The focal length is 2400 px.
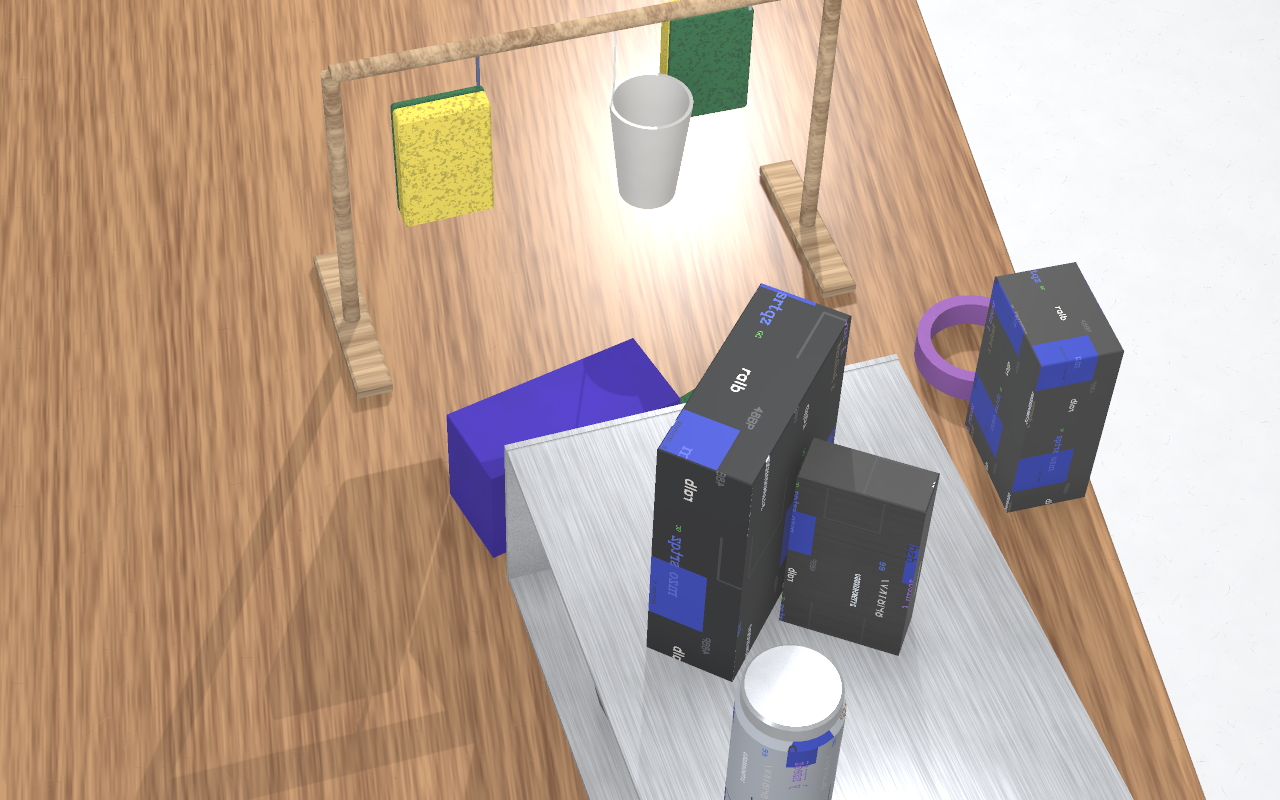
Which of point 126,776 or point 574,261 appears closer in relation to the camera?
point 126,776

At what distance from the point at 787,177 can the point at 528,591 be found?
500mm

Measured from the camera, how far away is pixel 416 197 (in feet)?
6.155

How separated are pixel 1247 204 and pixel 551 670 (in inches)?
72.56

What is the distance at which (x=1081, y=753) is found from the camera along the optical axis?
1.558m

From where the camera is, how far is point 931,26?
353.6cm

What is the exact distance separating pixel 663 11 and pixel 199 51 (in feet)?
1.874

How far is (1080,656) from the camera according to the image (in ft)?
5.909

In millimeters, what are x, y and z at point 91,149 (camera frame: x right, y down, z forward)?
(-487, -223, 2129)

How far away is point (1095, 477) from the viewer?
9.777 feet

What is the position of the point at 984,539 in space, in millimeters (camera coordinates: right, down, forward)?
(240, 97, 1671)

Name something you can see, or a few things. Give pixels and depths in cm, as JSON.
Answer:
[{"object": "sponge", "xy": [710, 57], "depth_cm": 189.6}]

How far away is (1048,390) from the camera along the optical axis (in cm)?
178.2

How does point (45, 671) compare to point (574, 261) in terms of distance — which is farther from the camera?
point (574, 261)

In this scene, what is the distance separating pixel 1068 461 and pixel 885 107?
47.5cm

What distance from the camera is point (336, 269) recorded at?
202.5 cm

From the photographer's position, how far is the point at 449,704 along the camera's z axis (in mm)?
1756

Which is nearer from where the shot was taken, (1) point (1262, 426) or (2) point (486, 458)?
(2) point (486, 458)
